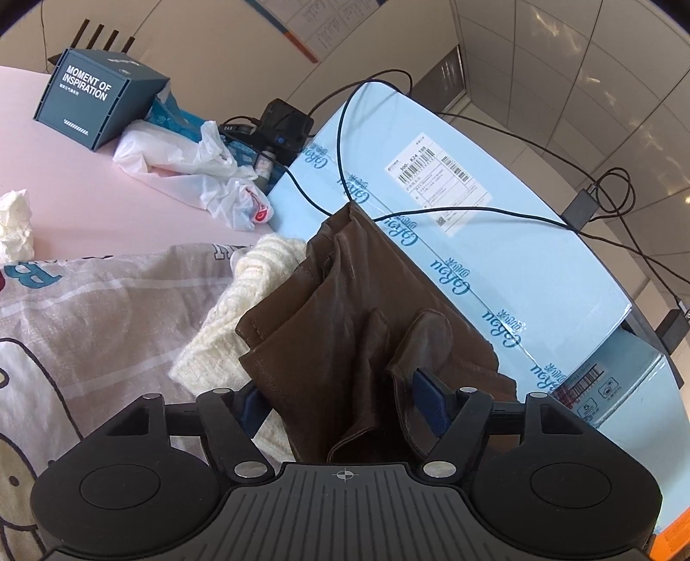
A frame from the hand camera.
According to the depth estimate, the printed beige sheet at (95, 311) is 13 cm from the camera.
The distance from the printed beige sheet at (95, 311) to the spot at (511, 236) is 39 cm.
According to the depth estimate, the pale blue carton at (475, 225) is 35 cm from the camera.
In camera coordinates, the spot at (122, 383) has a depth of 13 cm.
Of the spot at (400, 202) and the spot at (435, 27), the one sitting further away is the spot at (435, 27).
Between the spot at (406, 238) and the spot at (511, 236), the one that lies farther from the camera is the spot at (406, 238).
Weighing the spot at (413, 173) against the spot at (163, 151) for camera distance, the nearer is the spot at (163, 151).
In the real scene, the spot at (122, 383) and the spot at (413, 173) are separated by 38 cm, point to point.
